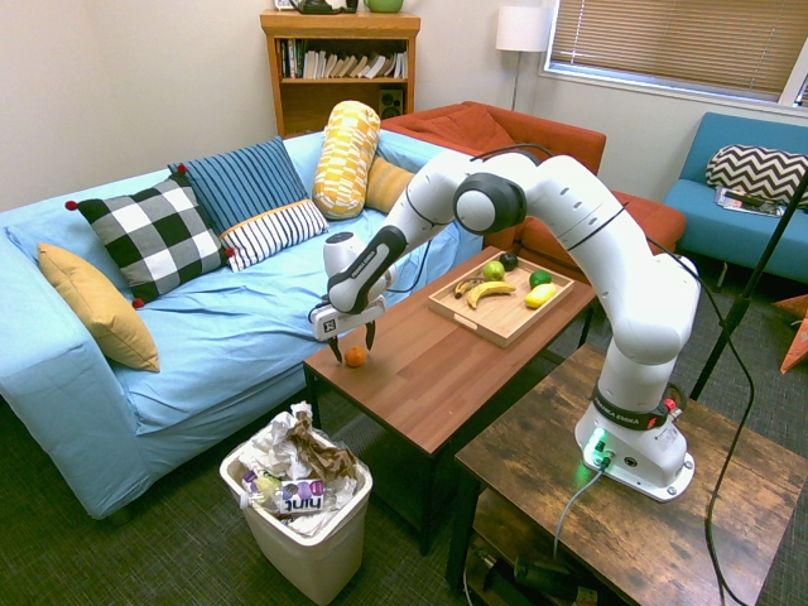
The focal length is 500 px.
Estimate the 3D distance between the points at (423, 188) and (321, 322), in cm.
46.1
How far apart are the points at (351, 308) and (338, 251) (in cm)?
14.8
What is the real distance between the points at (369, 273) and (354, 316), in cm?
26.9
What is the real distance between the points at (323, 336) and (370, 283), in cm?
27.8
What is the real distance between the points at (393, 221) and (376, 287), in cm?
18.2
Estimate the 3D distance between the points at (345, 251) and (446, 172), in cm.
34.8
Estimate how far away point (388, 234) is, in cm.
96.8
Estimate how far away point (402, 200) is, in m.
0.973
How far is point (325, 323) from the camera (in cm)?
123.0
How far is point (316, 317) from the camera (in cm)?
121.6
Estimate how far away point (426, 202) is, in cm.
92.6
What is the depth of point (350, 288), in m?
1.052
